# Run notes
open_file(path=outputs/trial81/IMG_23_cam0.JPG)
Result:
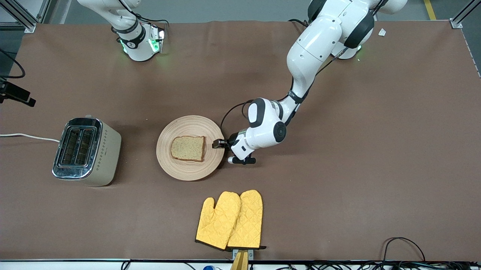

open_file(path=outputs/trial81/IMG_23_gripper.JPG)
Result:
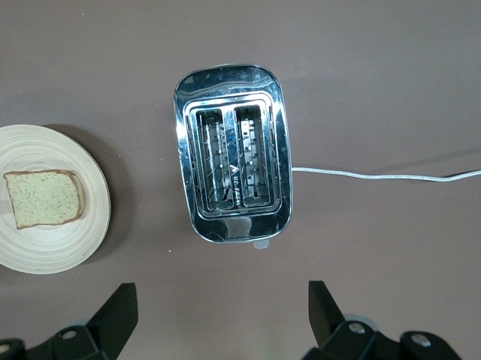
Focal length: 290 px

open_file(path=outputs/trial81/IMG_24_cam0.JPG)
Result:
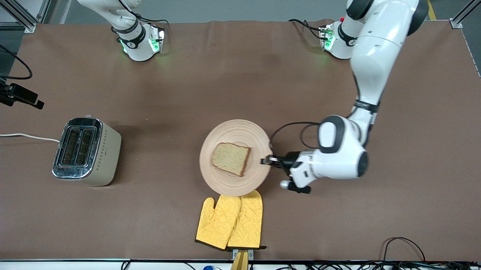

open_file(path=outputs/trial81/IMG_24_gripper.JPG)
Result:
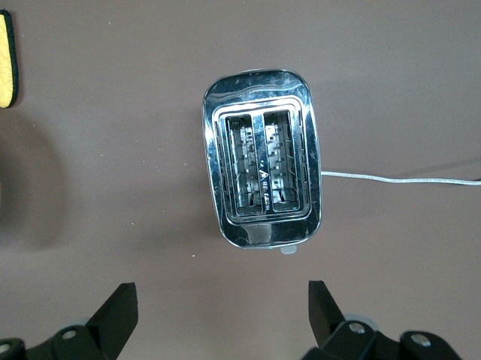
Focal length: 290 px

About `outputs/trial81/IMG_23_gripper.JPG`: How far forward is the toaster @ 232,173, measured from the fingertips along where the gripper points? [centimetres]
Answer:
Approx. 25.0 cm
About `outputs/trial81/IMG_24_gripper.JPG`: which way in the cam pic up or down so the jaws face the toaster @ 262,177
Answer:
Up
